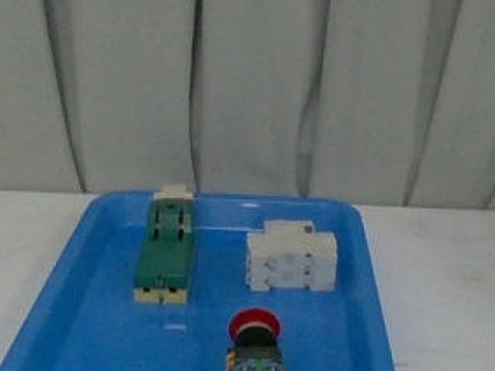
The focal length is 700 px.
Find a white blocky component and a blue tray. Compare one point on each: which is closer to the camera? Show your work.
White blocky component: pixel (289, 256), depth: about 59.2 cm
Blue tray: pixel (79, 366), depth: about 51.0 cm
Depths: 51.0 < 59.2
Answer: blue tray
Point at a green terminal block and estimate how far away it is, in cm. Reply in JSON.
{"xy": [167, 245], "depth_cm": 60.4}
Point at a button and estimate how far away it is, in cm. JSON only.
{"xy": [256, 357], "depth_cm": 47.2}
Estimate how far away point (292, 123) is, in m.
0.689
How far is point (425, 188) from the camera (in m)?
0.739
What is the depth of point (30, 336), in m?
0.486
